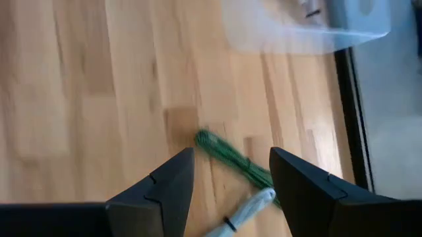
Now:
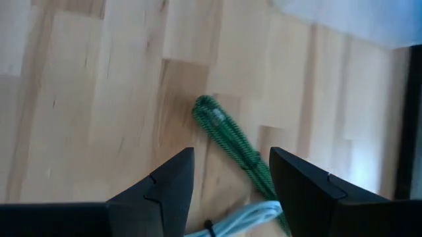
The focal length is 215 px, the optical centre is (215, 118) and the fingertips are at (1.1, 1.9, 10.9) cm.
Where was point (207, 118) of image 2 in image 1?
[207, 144]
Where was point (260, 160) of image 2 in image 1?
[250, 163]
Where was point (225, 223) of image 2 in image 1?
[237, 214]
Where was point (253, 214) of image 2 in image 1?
[256, 203]
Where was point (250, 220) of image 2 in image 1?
[254, 208]
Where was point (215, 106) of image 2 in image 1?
[210, 134]
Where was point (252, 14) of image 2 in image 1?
[218, 60]
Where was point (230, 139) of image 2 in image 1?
[225, 154]
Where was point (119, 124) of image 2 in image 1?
[144, 165]
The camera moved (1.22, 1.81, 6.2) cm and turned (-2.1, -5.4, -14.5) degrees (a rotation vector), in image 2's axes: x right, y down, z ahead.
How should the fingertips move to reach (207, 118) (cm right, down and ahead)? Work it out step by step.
In image 1: (207, 144)
Lens distortion: small
Without the rotation = (207, 144) rotated by (2.1, 5.4, 14.5) degrees = (222, 136)
Shift in y = 136 - 118 = 18 px
Pixels from centre = 136 - 118 = 18 px
Depth = (focal length * move down - pixels from centre * move ahead) / shift = (215 * 1.81 - 18 * 6.2) / 18 = (389.15 - 111.6) / 18 = 277.55 / 18 = 15.4 cm
Right of the camera = (x - centre x) * depth / focal length = (207 - 215) * 15.4 / 215 = -0.6 cm
Down from the camera = (y - centre y) * depth / focal length = (118 - 118) * 15.4 / 215 = 0.0 cm
Offset = (right, down, depth) - fingertips = (-0.6, 0.0, 15.4) - (1.1, 1.9, 10.9) = (-1.7, -1.9, 4.5) cm
Between the fingers? no
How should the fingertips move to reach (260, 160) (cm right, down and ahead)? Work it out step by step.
In image 1: (250, 163)
Lens distortion: small
Without the rotation = (250, 163) rotated by (2.1, 5.4, 14.5) degrees = (259, 166)
Shift in y = 166 - 160 = 6 px, too small to triangulate
Estimated depth ≈ 17.6 cm
Right of the camera = (x - centre x) * depth / focal length = (260 - 215) * 17.6 / 215 = 3.7 cm
Down from the camera = (y - centre y) * depth / focal length = (160 - 118) * 17.6 / 215 = 3.4 cm
Offset = (right, down, depth) - fingertips = (3.7, 3.4, 17.6) - (1.1, 1.9, 10.9) = (2.6, 1.5, 6.7) cm
Between the fingers? no
